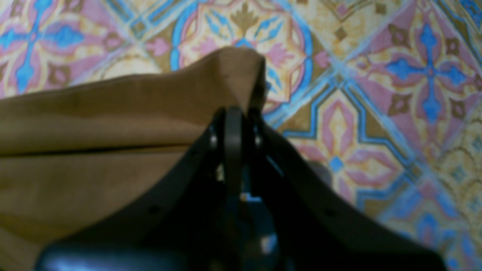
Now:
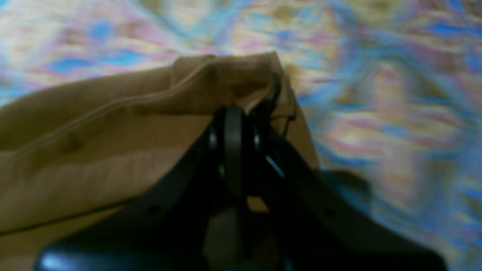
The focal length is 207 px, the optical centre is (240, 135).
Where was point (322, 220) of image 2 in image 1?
on the gripper
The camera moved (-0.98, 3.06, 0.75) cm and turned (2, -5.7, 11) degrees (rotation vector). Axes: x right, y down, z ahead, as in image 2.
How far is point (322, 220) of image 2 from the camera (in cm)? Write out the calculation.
In image 1: it moves with the camera, so can't triangulate
Estimated depth ≈ 5.4 cm
